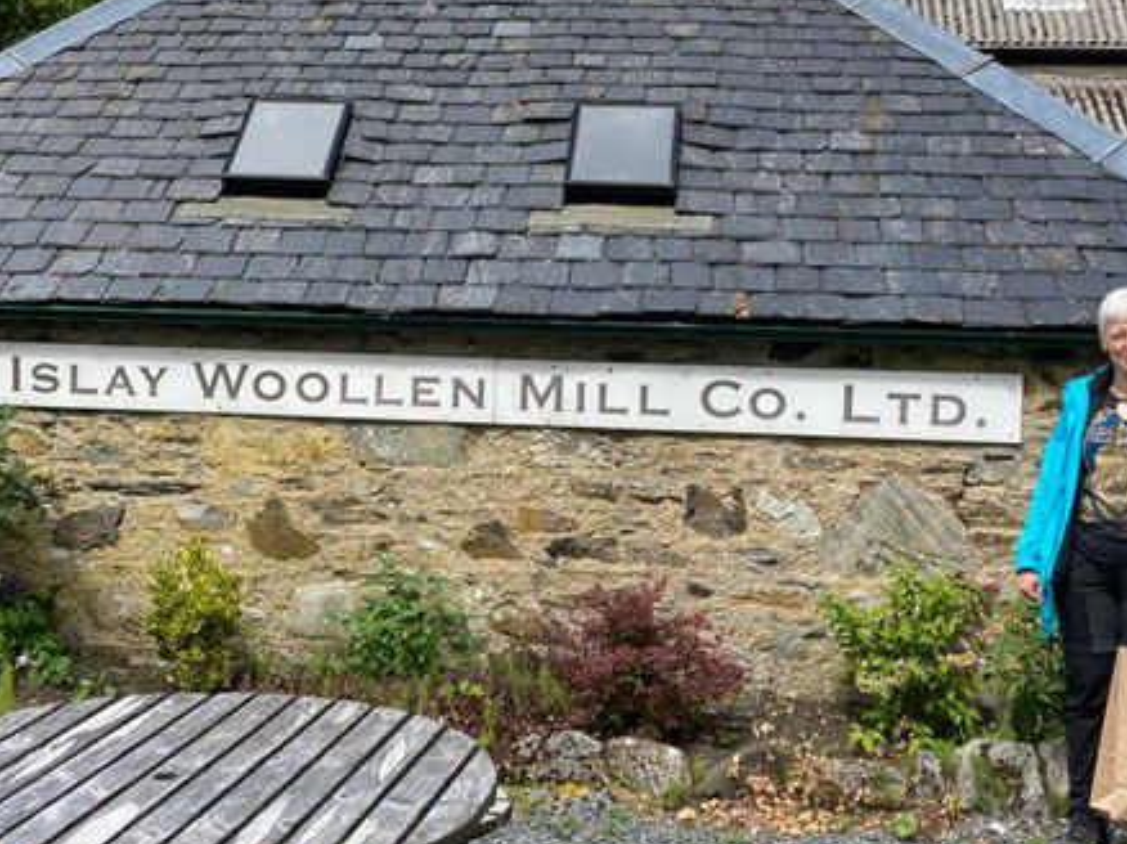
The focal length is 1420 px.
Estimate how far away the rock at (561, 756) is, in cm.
572.7
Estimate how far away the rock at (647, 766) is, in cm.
564.8
